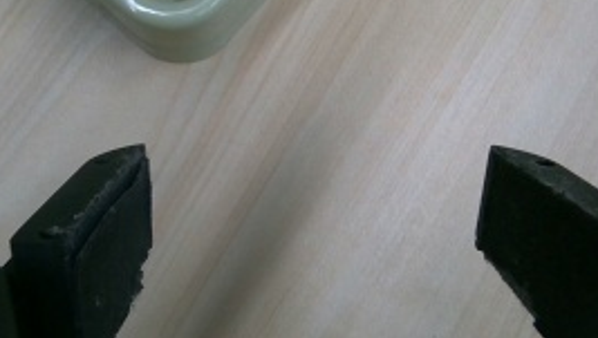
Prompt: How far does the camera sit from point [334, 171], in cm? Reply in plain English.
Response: Point [334, 171] appears at a camera distance of 17.0 cm.

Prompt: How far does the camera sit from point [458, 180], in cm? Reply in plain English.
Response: Point [458, 180] appears at a camera distance of 17.6 cm.

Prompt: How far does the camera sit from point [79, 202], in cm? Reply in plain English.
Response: Point [79, 202] appears at a camera distance of 7.1 cm.

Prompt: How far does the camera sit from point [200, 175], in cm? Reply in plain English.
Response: Point [200, 175] appears at a camera distance of 16.3 cm.

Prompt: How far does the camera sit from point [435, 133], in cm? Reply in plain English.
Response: Point [435, 133] appears at a camera distance of 17.6 cm.

